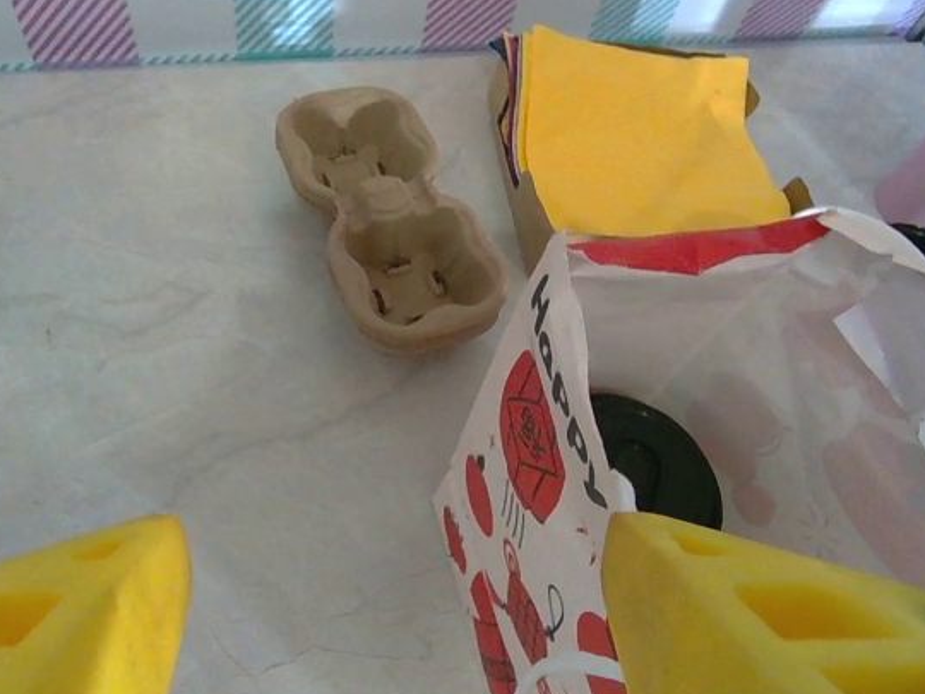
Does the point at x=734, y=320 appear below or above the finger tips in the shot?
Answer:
Above.
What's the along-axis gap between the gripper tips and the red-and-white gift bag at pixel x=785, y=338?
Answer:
16.1 cm.
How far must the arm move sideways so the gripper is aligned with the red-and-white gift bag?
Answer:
Right by 15.5 cm.
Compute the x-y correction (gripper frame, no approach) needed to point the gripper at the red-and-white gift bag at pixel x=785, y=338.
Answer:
Right by 15.5 cm and down by 5.8 cm.
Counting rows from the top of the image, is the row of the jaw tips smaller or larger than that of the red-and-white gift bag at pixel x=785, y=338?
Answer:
Larger.
